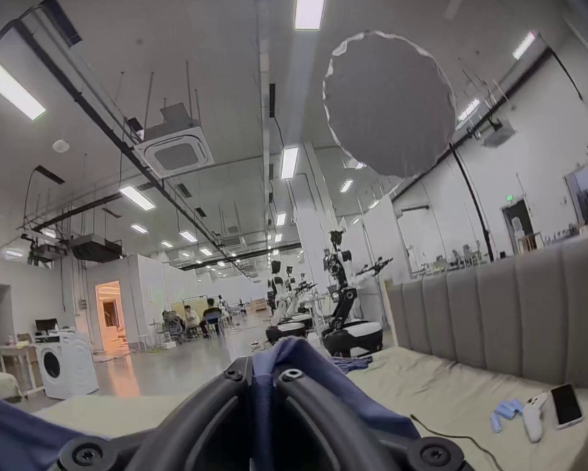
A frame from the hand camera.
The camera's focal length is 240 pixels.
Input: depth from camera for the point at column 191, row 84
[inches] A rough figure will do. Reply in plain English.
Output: The point at column 191, row 84 has a depth from the camera of 162 in.
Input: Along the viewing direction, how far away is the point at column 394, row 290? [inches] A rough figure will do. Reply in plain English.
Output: Looking through the camera, the point at column 394, row 290 is about 47 in away.
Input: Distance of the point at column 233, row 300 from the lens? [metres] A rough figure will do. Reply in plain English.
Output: From where the picture was taken, the point at column 233, row 300 is about 7.59 m away.
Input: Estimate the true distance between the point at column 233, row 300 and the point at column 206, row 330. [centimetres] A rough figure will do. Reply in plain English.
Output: Straight-line distance, the point at column 233, row 300 to the point at column 206, row 330: 160 cm.
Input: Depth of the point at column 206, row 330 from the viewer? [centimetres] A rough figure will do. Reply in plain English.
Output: The camera is separated from the point at column 206, row 330 by 620 cm.
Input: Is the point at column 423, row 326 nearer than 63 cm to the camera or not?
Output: no
